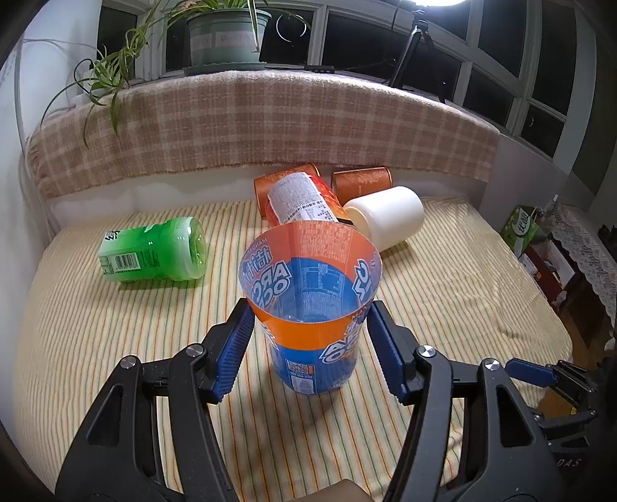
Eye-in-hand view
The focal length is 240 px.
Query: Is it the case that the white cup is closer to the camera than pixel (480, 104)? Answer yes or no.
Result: Yes
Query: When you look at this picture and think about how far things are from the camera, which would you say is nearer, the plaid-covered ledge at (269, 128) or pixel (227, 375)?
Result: Pixel (227, 375)
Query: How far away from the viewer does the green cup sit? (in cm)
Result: Approximately 19.5 centimeters
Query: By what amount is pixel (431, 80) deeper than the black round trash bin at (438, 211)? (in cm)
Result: Not visible
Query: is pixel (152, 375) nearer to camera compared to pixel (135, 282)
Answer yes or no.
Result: Yes
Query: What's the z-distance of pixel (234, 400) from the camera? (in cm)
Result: Approximately 15.6 centimeters
